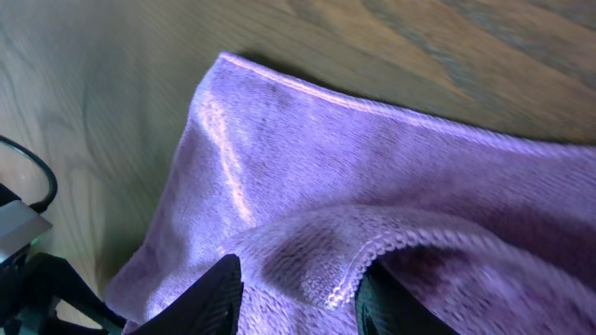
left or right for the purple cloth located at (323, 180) From what I can see, right.
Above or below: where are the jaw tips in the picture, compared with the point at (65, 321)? The jaw tips appear above the point at (65, 321) in the picture.
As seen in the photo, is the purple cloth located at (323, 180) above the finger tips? Yes.
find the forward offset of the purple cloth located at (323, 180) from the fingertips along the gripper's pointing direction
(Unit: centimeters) Something like 5.4 cm.
